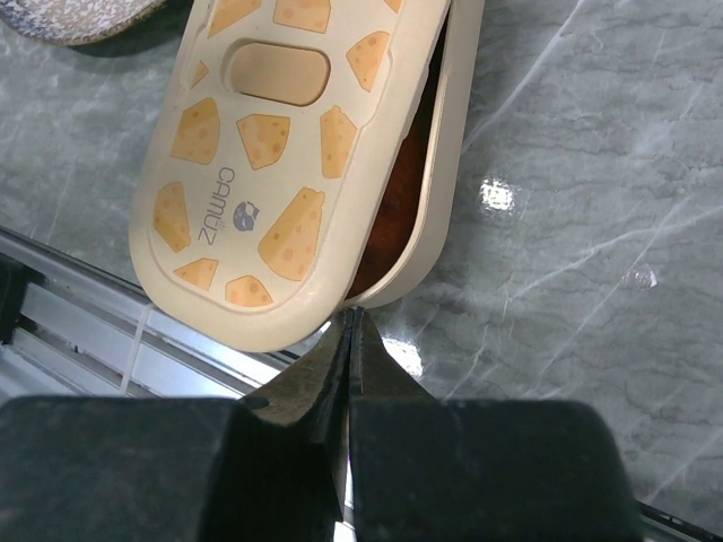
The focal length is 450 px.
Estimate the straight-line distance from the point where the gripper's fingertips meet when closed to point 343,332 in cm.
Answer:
2.8

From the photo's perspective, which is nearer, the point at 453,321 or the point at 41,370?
the point at 453,321

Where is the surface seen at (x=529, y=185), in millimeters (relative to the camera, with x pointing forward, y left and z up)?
(170, -61, 32)

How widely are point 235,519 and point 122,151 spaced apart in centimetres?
27.6

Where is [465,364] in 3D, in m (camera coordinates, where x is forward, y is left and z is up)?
(0.173, -0.037, -0.037)

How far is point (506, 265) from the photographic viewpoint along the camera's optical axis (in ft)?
0.559

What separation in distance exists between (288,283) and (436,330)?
6.7cm

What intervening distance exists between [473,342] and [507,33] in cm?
12.5

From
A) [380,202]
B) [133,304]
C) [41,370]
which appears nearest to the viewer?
[380,202]

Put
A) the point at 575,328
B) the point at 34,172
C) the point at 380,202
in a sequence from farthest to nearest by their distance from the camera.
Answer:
the point at 34,172 > the point at 575,328 > the point at 380,202

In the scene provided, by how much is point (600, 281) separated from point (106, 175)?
0.268 metres

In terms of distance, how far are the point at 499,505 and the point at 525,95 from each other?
0.571 feet

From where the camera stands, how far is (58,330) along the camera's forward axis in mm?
267

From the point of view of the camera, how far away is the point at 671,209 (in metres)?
0.151

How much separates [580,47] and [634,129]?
0.125ft

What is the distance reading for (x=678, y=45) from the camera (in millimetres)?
154

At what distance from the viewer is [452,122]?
14.9 centimetres

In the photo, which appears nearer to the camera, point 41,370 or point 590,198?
point 590,198

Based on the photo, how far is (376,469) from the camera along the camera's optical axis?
0.031 m

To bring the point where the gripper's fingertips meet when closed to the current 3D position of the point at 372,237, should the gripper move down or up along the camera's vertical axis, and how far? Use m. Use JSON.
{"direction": "up", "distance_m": 0.029}

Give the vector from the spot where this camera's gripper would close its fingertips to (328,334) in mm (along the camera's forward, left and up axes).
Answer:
(-30, 6, 1)

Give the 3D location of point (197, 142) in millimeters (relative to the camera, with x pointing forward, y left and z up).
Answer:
(161, 63, 46)

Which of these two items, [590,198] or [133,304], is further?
[133,304]

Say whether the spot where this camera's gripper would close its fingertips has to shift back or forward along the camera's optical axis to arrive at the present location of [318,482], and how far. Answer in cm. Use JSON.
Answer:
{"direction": "back", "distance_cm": 8.9}

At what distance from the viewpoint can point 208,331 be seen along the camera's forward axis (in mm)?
152

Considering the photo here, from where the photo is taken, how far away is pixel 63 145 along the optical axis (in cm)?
28.1

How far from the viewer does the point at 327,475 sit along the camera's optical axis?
63mm
